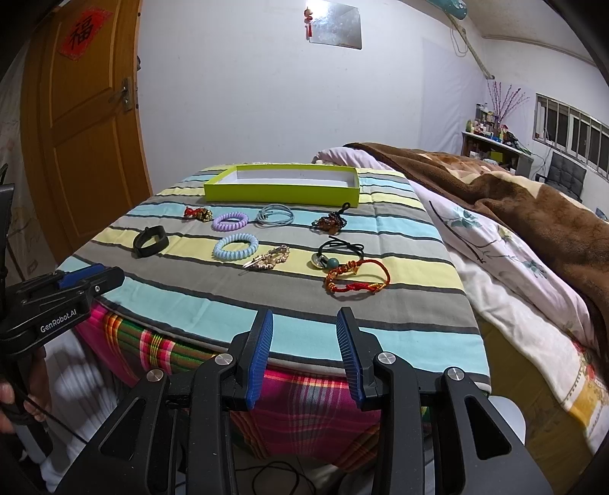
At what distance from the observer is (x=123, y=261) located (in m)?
0.254

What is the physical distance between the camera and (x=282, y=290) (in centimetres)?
21.8

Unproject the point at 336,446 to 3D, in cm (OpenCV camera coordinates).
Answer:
(2.8, 15.5, 14.2)

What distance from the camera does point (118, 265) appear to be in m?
0.247

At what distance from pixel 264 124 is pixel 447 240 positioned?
1283 millimetres

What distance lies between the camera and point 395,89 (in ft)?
4.484

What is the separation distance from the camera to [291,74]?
115.6 cm

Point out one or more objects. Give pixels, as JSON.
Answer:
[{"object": "red cord bracelet", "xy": [357, 277]}]

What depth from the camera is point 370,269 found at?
242 mm

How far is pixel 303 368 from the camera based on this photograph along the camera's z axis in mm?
146

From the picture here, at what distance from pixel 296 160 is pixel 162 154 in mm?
900

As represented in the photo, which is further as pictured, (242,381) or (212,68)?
(212,68)

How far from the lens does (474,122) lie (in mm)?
1663

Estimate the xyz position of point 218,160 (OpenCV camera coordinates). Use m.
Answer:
(-0.537, -0.605, 1.341)

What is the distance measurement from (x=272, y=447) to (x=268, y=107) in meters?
1.558

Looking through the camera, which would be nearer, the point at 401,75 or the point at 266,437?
the point at 266,437

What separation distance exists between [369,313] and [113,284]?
9.13 inches

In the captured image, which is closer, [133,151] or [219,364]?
[219,364]
